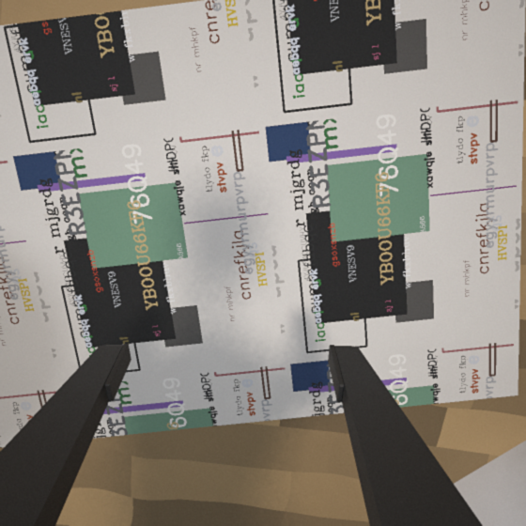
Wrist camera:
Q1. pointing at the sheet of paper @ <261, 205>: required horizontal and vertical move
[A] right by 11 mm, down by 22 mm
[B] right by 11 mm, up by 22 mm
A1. [B] right by 11 mm, up by 22 mm

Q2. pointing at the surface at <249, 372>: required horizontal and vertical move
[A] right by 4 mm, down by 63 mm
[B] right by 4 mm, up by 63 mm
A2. [A] right by 4 mm, down by 63 mm

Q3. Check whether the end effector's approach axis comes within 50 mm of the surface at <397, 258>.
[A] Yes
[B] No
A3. [B] No

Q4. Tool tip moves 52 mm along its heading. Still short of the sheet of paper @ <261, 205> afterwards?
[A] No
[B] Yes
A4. [B] Yes

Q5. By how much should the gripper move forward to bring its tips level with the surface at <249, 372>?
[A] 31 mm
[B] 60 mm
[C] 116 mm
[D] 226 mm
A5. [B] 60 mm

